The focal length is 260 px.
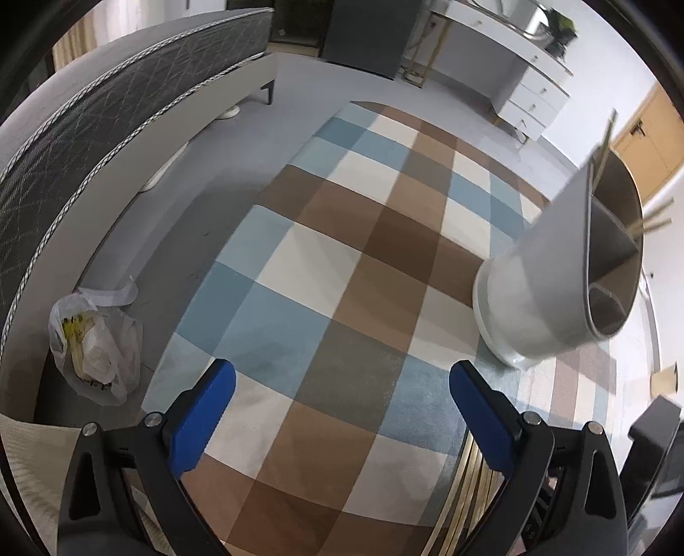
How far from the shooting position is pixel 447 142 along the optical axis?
332mm

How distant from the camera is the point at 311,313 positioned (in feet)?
0.611

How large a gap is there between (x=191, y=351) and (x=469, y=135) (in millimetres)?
1473

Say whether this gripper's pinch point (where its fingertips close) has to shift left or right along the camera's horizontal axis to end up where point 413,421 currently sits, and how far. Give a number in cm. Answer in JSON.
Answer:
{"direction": "right", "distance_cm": 5.2}

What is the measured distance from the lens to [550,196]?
1081 mm

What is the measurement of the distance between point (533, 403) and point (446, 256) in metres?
0.174

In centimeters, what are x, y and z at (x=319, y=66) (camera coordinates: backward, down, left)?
(-112.2, -132.5, 12.5)

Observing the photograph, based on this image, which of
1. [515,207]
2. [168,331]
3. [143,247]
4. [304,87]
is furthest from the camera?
[304,87]

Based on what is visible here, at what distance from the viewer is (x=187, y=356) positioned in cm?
15.5

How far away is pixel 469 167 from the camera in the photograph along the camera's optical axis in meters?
0.315

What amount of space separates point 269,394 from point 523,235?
0.216 m

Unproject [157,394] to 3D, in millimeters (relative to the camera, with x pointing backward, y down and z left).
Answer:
(-139, 71, 126)

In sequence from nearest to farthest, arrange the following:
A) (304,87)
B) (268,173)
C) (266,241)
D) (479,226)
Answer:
(266,241)
(479,226)
(268,173)
(304,87)

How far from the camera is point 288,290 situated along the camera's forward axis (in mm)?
190

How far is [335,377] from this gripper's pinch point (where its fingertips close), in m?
0.047

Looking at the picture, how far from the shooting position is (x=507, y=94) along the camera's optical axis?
1.062 meters

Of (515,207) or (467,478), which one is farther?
(515,207)

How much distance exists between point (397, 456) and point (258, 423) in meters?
0.098

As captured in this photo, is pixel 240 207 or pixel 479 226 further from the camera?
pixel 240 207

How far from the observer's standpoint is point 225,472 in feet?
0.426

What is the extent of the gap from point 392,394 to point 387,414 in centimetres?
1.4

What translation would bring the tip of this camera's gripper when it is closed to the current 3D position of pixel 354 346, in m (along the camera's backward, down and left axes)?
(-0.052, 0.004, -0.009)

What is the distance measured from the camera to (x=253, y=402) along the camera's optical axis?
0.154 m

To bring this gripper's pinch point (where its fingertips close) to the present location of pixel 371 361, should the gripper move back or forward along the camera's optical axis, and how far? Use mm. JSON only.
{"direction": "forward", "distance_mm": 50}

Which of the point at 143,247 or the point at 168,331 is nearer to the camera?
the point at 168,331

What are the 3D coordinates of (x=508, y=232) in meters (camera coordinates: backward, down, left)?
(-0.275, -0.074, -0.208)

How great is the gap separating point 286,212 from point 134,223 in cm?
60.9
